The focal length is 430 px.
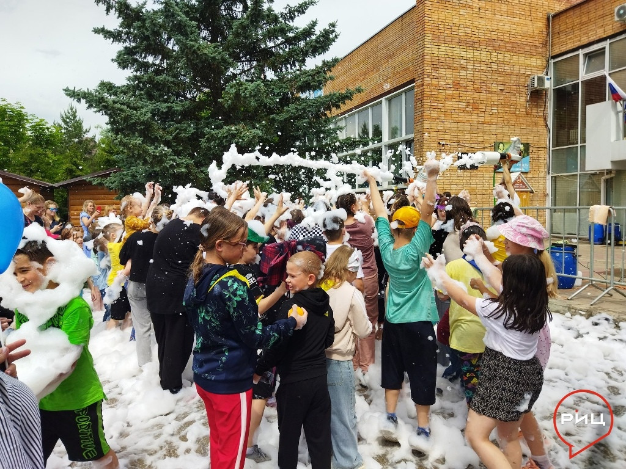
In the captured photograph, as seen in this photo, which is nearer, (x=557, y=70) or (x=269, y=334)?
(x=269, y=334)

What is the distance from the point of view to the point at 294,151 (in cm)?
1188

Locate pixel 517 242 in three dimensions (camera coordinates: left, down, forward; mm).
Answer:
(-1379, 52, 2883)

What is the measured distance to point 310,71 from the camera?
468 inches

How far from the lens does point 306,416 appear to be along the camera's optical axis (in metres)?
2.70

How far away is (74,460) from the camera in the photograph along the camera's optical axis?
8.86 ft

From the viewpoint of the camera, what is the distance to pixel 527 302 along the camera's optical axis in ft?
8.34

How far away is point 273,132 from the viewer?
1116 cm

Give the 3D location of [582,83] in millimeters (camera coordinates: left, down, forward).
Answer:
(-9175, -5155, 14570)

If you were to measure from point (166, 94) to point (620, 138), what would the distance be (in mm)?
14031

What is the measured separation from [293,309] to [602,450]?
8.93 ft

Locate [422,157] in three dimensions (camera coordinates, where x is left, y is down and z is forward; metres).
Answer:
(-3.52, -2.49, 13.79)

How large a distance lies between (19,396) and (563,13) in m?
18.3

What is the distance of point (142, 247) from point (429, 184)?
11.7 feet

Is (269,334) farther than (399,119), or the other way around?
(399,119)

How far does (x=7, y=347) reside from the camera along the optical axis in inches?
62.2

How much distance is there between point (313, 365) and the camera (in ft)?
8.89

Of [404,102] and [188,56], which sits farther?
[404,102]

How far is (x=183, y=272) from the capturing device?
14.5 ft

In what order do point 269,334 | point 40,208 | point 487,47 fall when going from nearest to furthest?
point 269,334 → point 40,208 → point 487,47

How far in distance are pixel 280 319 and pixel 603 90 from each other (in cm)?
1611

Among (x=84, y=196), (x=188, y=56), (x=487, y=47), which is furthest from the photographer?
(x=84, y=196)

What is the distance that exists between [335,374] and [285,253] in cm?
93
